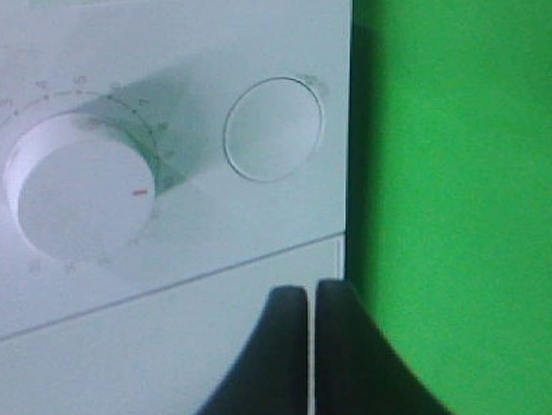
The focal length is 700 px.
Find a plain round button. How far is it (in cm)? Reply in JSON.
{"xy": [276, 131], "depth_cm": 22.4}
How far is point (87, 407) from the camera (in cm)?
23.3
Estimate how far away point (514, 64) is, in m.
0.179
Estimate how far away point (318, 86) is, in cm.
22.5
